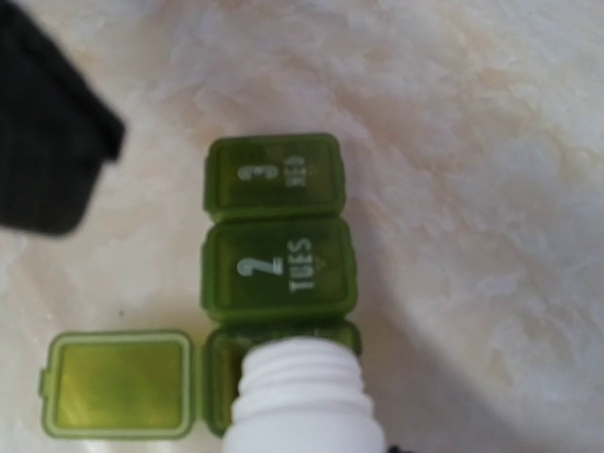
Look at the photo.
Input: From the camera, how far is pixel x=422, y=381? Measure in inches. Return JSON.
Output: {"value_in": 5.3}
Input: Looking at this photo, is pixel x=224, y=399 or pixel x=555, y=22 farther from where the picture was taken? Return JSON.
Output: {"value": "pixel x=555, y=22"}
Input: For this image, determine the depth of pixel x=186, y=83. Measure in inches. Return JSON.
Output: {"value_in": 7.5}
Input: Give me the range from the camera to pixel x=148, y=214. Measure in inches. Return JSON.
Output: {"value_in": 6.4}
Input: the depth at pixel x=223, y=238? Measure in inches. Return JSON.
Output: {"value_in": 5.2}
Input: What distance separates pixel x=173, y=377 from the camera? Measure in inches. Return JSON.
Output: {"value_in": 4.6}
